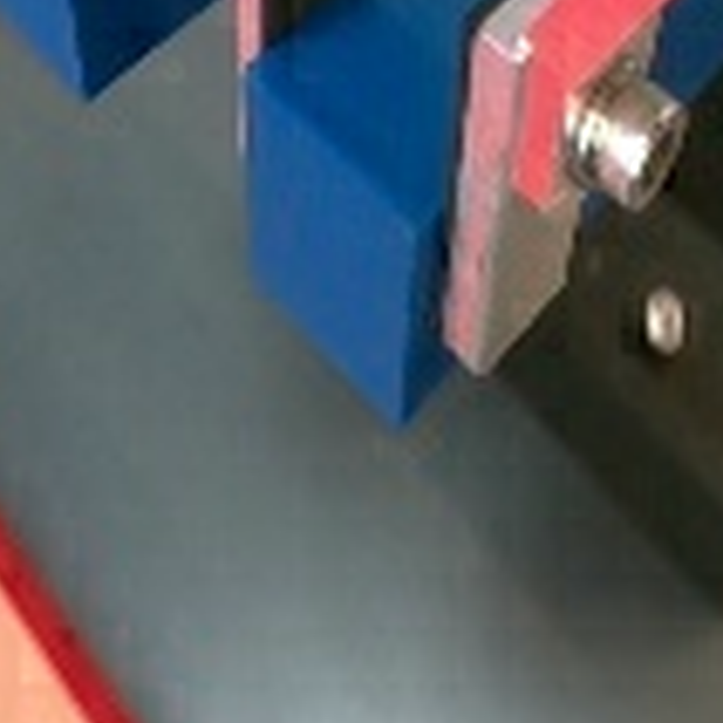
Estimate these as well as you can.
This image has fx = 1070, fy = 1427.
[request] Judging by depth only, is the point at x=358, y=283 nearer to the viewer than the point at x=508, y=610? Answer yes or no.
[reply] yes
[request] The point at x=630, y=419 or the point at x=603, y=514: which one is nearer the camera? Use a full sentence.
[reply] Of the point at x=630, y=419 and the point at x=603, y=514, the lower depth value goes to the point at x=630, y=419.
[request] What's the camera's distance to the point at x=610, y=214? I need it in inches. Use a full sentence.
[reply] The photo places the point at x=610, y=214 at a depth of 11.6 inches.
